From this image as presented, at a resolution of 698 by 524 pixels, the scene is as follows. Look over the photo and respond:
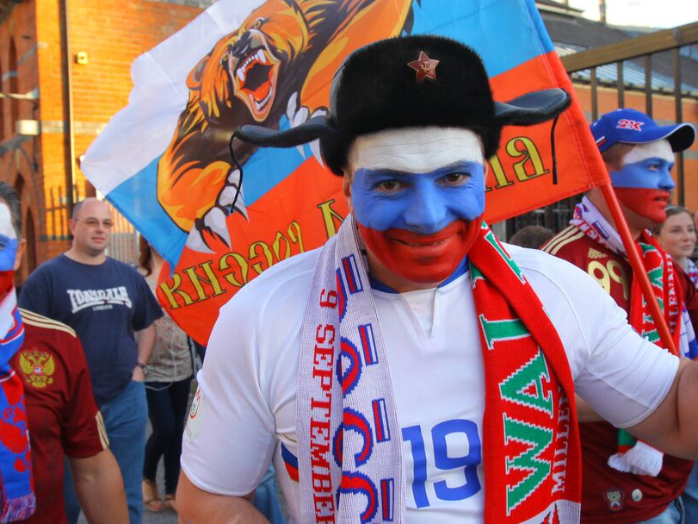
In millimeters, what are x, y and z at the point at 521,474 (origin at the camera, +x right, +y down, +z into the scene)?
(330, 409, 1440)

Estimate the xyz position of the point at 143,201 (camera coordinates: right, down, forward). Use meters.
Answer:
(-0.84, -0.25, 3.07)

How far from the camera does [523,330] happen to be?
1.51 metres

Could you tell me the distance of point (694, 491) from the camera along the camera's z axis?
3739 mm

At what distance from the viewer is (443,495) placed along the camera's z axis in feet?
4.69

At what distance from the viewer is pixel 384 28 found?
2.77m

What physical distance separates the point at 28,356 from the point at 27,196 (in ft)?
48.0

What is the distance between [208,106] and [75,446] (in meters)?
1.47

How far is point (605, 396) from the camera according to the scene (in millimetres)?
1680

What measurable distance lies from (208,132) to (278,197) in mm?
457

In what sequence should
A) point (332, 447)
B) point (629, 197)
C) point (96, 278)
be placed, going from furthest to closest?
point (96, 278)
point (629, 197)
point (332, 447)

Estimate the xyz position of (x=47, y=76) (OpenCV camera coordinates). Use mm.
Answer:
(-5783, -3545, 14467)

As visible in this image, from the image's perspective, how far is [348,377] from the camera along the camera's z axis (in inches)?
56.0

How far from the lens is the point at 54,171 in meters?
14.6

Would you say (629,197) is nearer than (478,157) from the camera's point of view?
No

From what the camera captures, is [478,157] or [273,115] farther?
[273,115]

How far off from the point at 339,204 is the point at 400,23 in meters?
0.69

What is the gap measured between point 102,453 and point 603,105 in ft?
38.8

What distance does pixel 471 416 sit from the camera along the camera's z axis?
4.76 feet

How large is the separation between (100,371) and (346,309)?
3.24 m

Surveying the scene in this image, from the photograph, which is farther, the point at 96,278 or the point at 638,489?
the point at 96,278

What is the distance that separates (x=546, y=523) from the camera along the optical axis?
1509 millimetres

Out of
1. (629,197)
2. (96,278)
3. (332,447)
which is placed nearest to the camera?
(332,447)
